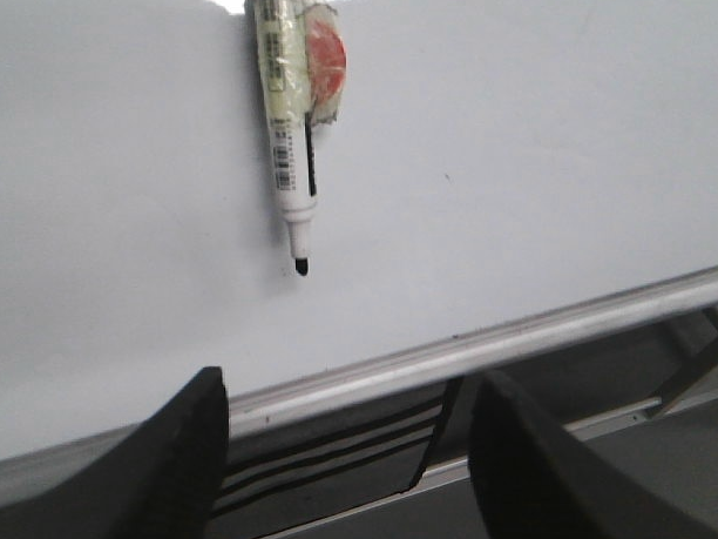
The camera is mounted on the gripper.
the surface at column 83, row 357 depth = 22.1 cm
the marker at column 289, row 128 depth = 18.7 cm
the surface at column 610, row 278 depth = 27.9 cm
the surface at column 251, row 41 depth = 19.8 cm
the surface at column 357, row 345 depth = 25.3 cm
